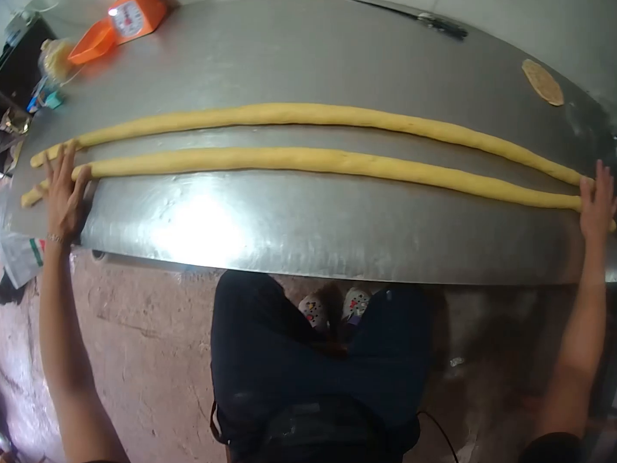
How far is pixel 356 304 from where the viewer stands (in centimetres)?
99.8

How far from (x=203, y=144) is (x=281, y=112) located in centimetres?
11.7

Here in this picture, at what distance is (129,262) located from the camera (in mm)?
1076

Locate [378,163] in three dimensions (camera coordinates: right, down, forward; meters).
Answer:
(0.086, -0.085, 0.315)

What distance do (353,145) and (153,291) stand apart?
110.8cm

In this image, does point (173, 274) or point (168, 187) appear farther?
point (173, 274)

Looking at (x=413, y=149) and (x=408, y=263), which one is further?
(x=413, y=149)

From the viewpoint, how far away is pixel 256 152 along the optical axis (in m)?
0.317

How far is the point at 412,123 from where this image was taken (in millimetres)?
331

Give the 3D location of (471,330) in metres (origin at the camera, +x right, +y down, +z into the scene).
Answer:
(0.788, 0.484, 1.057)

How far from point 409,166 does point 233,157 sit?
8.73 inches

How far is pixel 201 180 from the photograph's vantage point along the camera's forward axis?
33.3 centimetres

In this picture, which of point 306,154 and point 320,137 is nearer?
point 306,154

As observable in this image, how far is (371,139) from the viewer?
0.349m

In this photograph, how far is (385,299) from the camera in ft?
1.977

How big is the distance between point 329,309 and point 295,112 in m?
0.818

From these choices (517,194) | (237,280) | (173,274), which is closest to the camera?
(517,194)

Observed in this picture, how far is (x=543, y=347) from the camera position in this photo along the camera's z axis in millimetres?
1063

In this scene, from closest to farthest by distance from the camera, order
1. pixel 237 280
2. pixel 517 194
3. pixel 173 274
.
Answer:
1. pixel 517 194
2. pixel 237 280
3. pixel 173 274

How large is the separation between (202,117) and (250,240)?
0.190 meters

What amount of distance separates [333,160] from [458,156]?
20.1 centimetres

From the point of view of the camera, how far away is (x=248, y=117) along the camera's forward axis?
0.333m

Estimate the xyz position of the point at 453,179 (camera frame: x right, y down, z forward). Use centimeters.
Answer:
(19.2, -7.0, 31.3)
